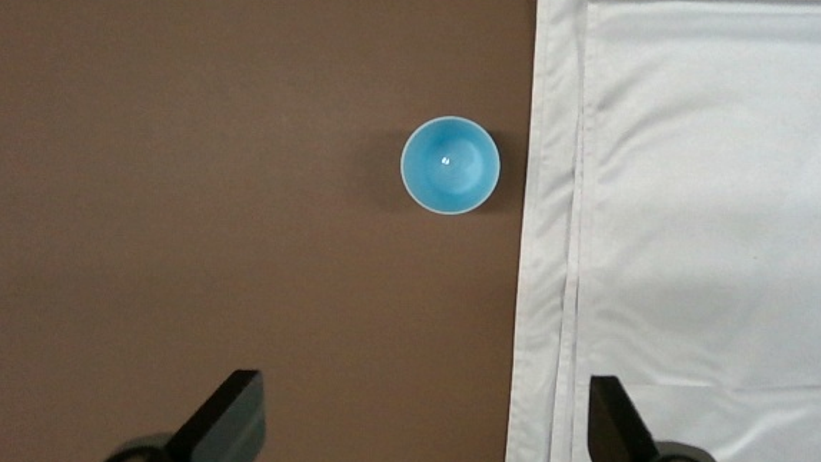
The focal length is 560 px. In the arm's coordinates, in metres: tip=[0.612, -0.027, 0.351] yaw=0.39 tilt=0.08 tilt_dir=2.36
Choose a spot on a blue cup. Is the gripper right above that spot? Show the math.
Blue cup: at (449, 159)
Going straight down, the gripper lands at: (464, 253)
Error right in the image ≈ -0.012 m
Error up in the image ≈ 0.087 m
Image right, in the arm's axes = (cos(yaw), sin(yaw)) = (cos(0.39), sin(0.39)) = (0.925, 0.380)
Image up, in the arm's axes = (-sin(yaw), cos(yaw)) = (-0.380, 0.925)
Move = error right × image right + error up × image up = -0.012 × (0.925, 0.380) + 0.087 × (-0.380, 0.925) = (-0.044, 0.076) m
New position = tip + move = (0.612, -0.027) + (-0.044, 0.076) = (0.568, 0.049) m
Distance to move = √((-0.044)² + 0.076²) = 0.088 m
Lined up (within 0.02 m)? 0.088 ≥ 0.02, so no
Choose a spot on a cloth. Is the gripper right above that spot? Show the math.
Cloth: at (720, 231)
Going straight down, the gripper lands at: (464, 253)
Error right in the image ≈ 0.235 m
Error up in the image ≈ 0.017 m
Image right, in the arm's axes = (cos(yaw), sin(yaw)) = (cos(0.39), sin(0.39)) = (0.925, 0.380)
Image up, in the arm's axes = (-sin(yaw), cos(yaw)) = (-0.380, 0.925)
Move = error right × image right + error up × image up = 0.235 × (0.925, 0.380) + 0.017 × (-0.380, 0.925) = (0.211, 0.105) m
New position = tip + move = (0.612, -0.027) + (0.211, 0.105) = (0.823, 0.078) m
Distance to move = √(0.211² + 0.105²) = 0.236 m
Lined up (within 0.02 m)? 0.236 ≥ 0.02, so no
